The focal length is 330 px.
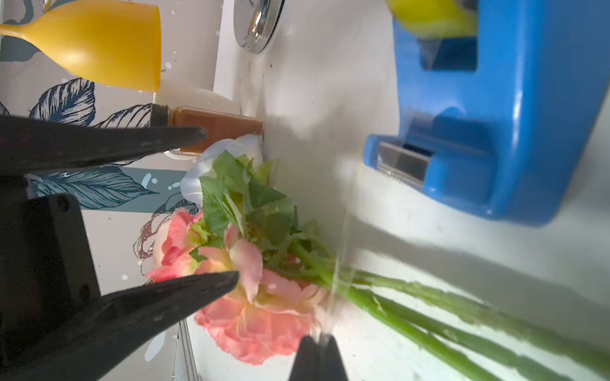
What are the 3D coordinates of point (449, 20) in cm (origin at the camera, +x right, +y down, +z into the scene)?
(3.9, -4.2, 8.3)

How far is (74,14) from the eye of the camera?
301 millimetres

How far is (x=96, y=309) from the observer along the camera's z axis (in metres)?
0.149

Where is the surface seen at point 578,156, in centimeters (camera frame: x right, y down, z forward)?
(8.0, -1.0, 9.2)

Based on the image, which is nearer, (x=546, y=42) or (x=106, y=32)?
(x=546, y=42)

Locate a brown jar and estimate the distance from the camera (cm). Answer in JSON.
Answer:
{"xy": [216, 123], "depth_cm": 32.3}

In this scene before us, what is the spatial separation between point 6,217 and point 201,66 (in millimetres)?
602

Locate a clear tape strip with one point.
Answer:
(337, 272)

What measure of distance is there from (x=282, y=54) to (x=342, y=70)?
122mm

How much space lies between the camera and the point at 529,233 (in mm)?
106

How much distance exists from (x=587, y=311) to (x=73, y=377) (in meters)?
0.160

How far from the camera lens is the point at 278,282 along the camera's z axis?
17.0 centimetres

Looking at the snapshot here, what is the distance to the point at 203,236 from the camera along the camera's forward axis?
0.282m

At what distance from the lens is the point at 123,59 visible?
0.314 metres

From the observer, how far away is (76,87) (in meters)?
0.596

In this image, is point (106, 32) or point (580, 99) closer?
point (580, 99)

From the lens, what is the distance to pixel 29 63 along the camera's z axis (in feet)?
1.844

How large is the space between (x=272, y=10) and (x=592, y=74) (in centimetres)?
29.9

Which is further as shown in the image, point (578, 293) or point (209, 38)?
point (209, 38)
